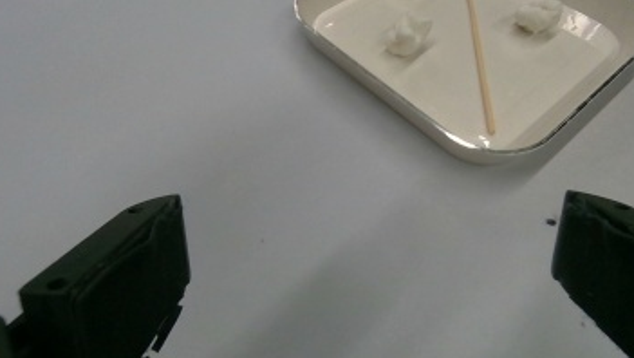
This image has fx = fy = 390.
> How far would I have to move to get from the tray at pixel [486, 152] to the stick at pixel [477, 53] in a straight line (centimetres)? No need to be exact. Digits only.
8
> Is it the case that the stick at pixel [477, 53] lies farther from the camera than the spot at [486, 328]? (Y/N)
Y
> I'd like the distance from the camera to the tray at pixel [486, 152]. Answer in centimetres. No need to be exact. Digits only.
16
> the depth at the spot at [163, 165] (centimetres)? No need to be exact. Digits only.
18
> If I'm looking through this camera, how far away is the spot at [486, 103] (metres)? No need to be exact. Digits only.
0.19
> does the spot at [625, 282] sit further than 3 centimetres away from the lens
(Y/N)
Y
